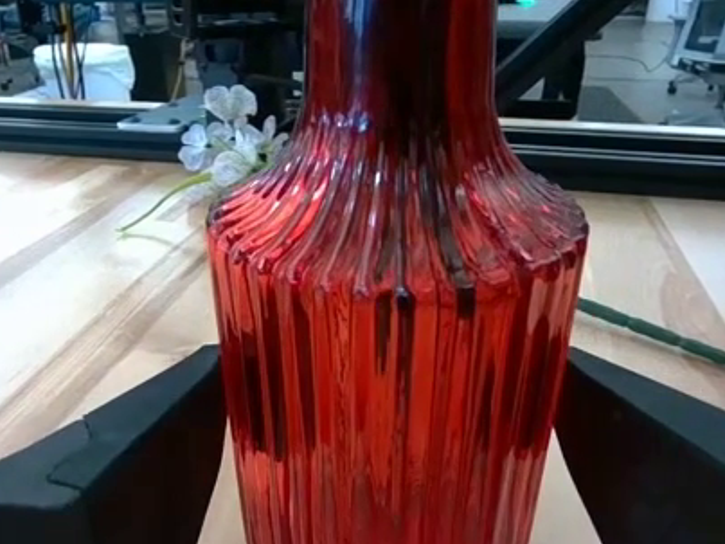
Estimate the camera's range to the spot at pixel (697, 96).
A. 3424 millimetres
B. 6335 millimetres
A. 3424 millimetres
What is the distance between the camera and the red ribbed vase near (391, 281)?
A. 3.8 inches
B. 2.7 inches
B. 2.7 inches
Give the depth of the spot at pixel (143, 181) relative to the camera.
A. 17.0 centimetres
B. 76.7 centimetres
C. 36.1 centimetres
C. 36.1 centimetres
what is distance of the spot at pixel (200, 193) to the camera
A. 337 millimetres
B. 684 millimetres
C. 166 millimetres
A. 337 millimetres
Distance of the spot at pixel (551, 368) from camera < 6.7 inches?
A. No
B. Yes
B. Yes
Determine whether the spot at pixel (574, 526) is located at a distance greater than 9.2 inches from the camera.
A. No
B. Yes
A. No
